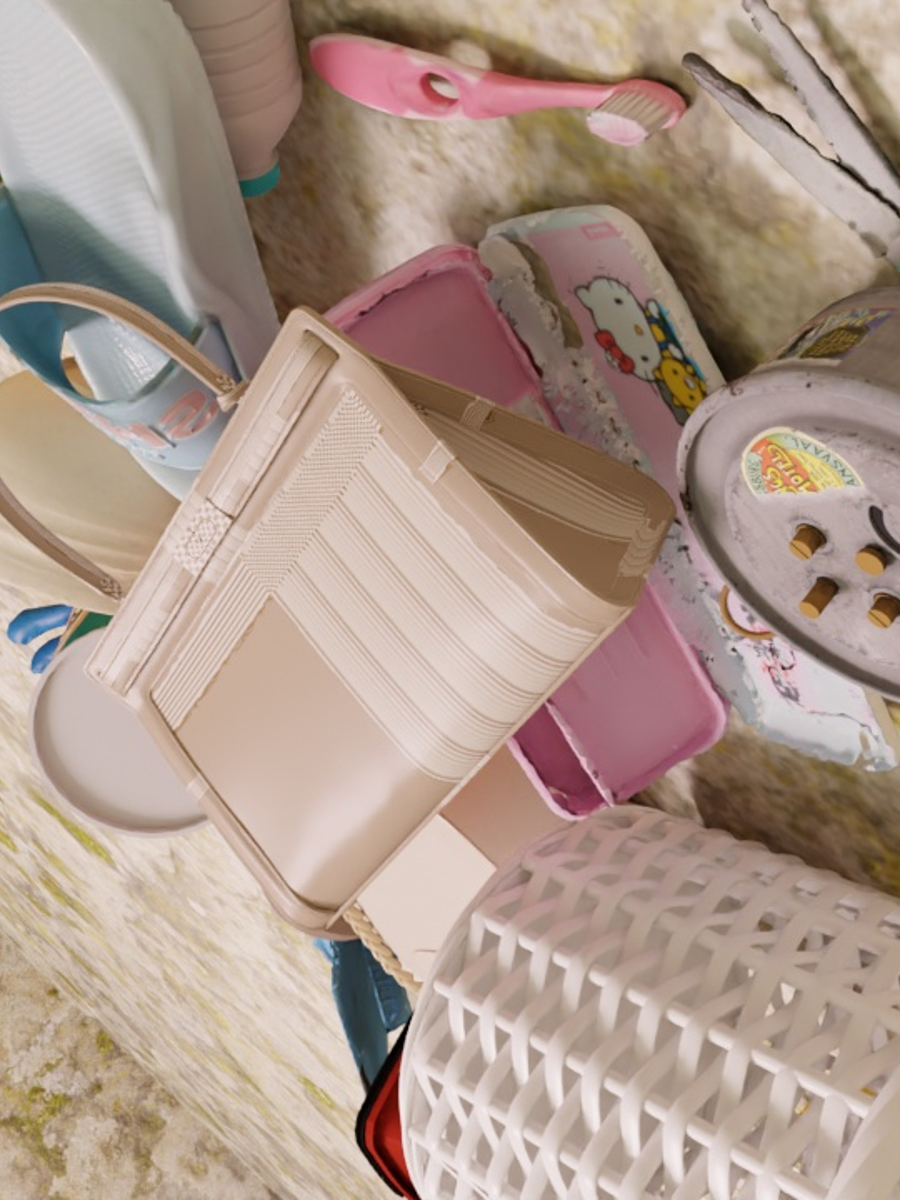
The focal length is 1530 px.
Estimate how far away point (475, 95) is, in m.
0.407
